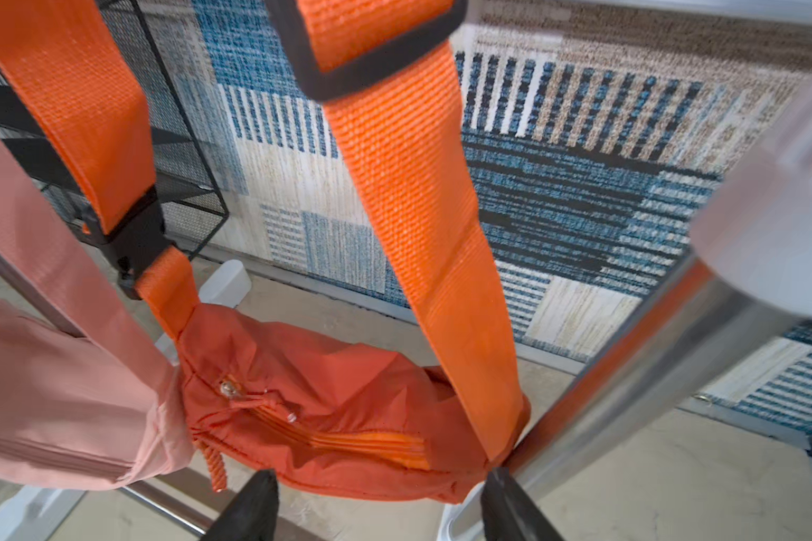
Which way, left or right, should the robot turn its wrist to bring the black buckle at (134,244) to the middle of the picture? -> left
To push the black buckle off the nearer of the photo's left and right edges, which side of it do I poke, left or right? -> right
